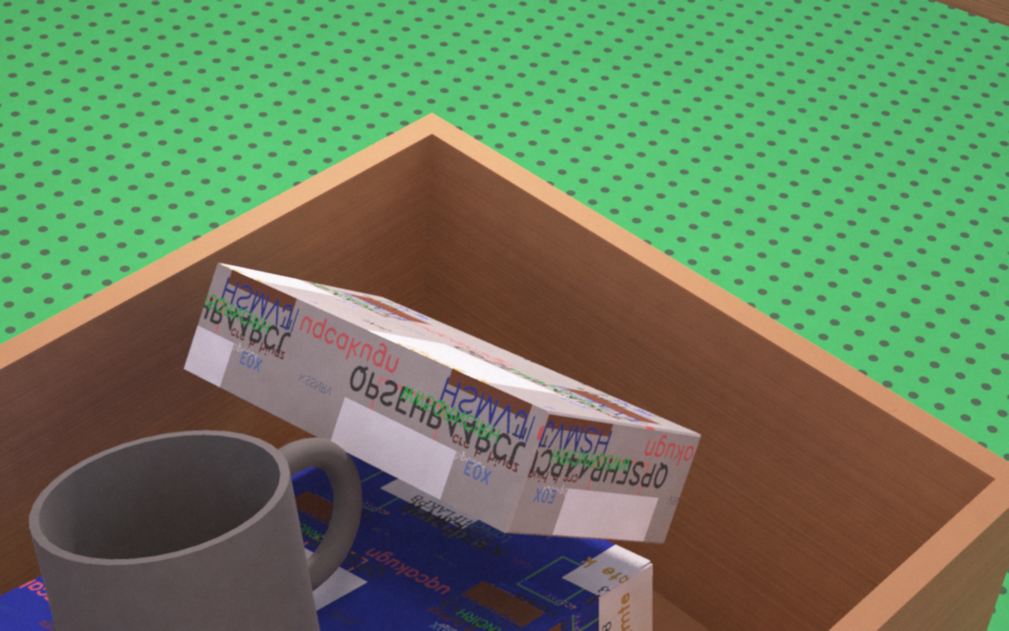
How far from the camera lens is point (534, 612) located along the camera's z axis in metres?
0.68

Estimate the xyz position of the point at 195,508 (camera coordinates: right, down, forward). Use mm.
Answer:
(-103, 64, 650)

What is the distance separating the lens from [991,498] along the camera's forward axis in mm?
672

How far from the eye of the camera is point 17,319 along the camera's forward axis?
96.8 centimetres

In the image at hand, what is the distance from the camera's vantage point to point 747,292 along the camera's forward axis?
3.346ft

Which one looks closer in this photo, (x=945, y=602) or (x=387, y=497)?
(x=945, y=602)

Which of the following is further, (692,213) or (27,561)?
(692,213)

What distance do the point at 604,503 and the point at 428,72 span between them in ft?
1.83

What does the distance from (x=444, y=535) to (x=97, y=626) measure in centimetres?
17.7

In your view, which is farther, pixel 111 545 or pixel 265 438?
pixel 265 438

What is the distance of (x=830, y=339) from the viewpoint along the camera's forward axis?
0.99 meters

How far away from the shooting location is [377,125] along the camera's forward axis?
1114mm

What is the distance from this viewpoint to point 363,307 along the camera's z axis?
0.72 m

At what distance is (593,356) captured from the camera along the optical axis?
80.8 cm

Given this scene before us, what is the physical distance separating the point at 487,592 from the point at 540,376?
0.08m

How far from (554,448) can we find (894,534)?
0.583ft

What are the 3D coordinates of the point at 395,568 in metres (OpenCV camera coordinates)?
(-0.040, 0.092, 0.708)
